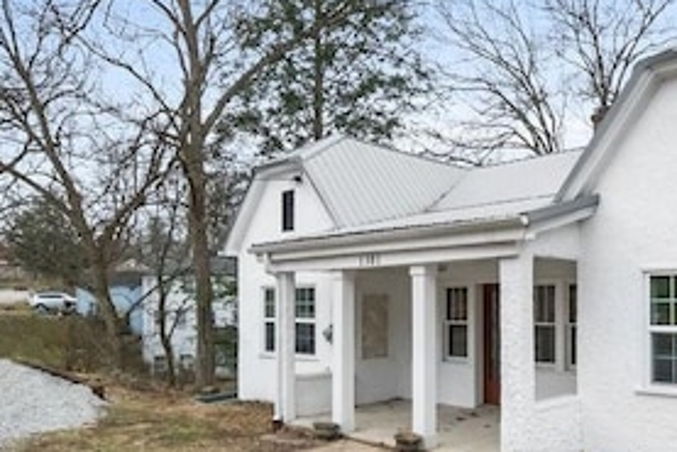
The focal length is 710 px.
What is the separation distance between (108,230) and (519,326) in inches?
661

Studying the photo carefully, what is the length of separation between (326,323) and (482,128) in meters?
12.2

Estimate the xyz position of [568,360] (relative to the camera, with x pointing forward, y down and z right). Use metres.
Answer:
(10.29, 2.07, 3.50)

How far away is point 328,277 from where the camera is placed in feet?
42.2

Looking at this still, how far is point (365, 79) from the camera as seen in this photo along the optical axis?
23.1m

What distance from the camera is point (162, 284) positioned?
24504 mm

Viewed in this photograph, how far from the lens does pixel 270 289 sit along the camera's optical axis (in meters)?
15.5

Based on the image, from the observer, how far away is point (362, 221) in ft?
45.2

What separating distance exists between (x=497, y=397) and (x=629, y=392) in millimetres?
3970

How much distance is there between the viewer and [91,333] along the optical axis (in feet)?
88.0

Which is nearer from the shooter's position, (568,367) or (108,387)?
(568,367)

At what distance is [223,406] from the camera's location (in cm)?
1500

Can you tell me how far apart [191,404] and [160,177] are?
26.6 ft

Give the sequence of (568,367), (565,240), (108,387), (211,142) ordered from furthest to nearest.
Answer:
1. (211,142)
2. (108,387)
3. (568,367)
4. (565,240)

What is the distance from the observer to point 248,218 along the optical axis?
16.7 meters

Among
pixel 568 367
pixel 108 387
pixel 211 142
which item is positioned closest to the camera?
pixel 568 367

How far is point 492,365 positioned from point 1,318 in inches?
961

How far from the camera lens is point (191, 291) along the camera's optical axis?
2628 centimetres

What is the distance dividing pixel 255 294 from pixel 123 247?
12067 millimetres

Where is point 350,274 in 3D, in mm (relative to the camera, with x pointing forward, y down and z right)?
(11030, 770, 255)

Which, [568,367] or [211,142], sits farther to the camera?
[211,142]

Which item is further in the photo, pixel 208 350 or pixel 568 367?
pixel 208 350

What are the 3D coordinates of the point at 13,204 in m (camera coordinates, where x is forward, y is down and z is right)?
(26.06, -0.54, -9.92)
